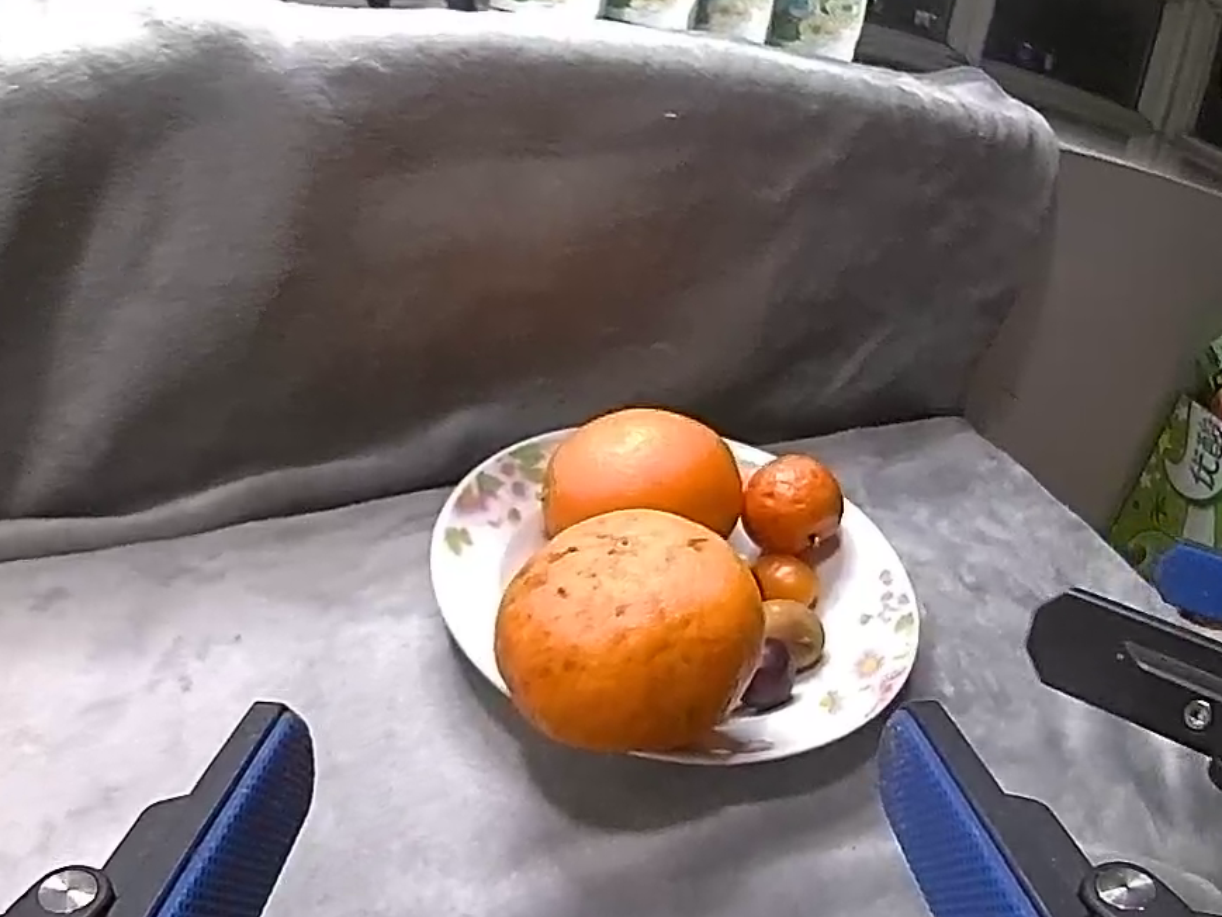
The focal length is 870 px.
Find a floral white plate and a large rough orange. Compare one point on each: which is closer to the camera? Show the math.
Floral white plate: pixel (491, 519), depth ≈ 32.5 cm
Large rough orange: pixel (632, 622), depth ≈ 20.5 cm
Depths: 20.5 < 32.5
Closer to the camera: large rough orange
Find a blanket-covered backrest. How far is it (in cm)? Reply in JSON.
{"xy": [62, 259], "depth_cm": 25.8}
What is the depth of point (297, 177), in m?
0.270
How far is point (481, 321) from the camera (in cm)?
34.4
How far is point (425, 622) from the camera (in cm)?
30.5
